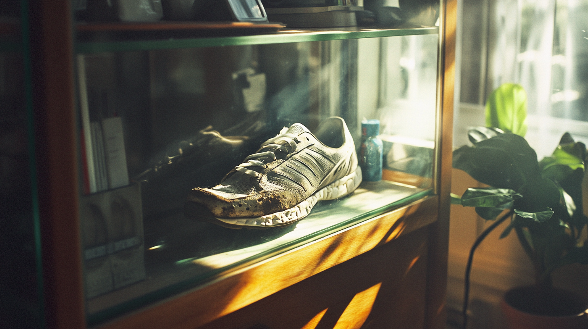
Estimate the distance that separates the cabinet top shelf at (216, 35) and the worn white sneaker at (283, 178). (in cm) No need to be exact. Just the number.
24
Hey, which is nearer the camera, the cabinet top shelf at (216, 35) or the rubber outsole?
cabinet top shelf
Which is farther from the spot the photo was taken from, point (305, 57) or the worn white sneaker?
point (305, 57)
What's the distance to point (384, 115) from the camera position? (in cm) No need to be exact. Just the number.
117
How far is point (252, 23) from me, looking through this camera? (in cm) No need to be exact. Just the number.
90
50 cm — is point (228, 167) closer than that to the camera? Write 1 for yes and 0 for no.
0
